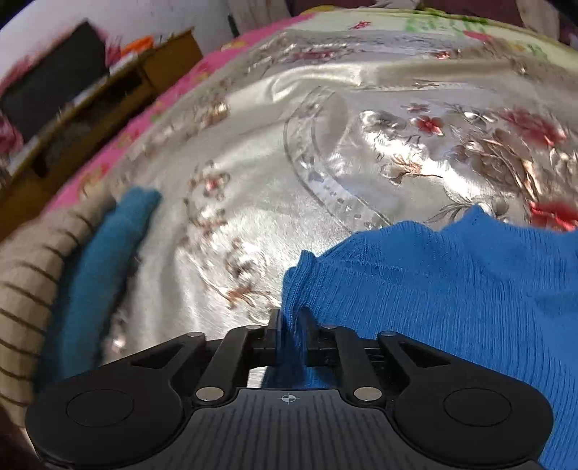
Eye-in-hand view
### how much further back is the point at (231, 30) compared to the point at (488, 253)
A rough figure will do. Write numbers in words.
One hundred fifty-three centimetres.

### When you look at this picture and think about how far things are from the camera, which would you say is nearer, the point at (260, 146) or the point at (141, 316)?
The point at (141, 316).

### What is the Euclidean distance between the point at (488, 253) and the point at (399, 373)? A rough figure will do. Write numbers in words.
Fourteen centimetres.

